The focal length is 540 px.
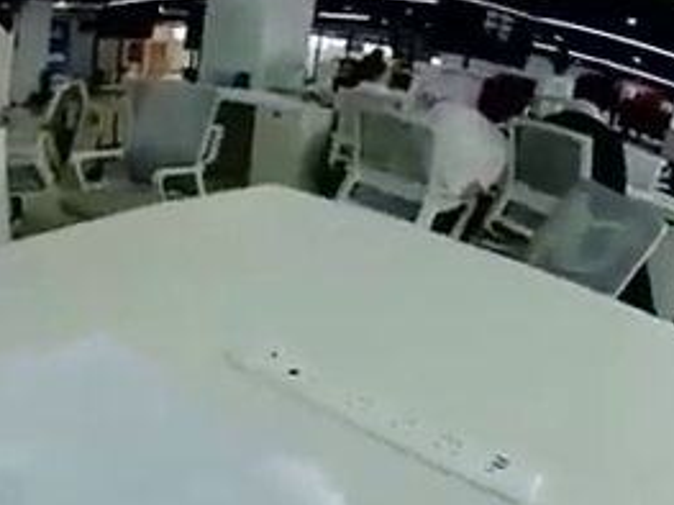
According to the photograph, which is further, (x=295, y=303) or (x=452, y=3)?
(x=452, y=3)

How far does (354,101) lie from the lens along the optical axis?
137.43 inches

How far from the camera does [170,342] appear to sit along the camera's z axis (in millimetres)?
506

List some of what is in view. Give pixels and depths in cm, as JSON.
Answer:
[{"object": "white desk", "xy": [659, 401], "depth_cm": 53.7}]

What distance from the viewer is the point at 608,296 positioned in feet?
2.785

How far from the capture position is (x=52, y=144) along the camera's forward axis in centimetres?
234.7

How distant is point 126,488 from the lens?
315 mm

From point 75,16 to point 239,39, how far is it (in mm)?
2131

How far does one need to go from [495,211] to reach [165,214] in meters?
1.794

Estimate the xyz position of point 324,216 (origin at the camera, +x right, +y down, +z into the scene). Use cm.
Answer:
(-2.4, -6.8, 100.9)

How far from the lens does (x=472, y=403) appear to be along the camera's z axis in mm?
478

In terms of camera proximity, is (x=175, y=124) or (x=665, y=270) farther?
(x=665, y=270)

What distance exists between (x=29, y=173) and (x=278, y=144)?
1.734 meters

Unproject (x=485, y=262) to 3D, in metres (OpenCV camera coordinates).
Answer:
(0.252, 0.012, 0.898)

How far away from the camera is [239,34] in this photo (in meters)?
6.558

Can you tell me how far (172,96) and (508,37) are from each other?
1801 mm

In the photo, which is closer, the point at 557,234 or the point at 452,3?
the point at 557,234

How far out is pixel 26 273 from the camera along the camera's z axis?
610 millimetres
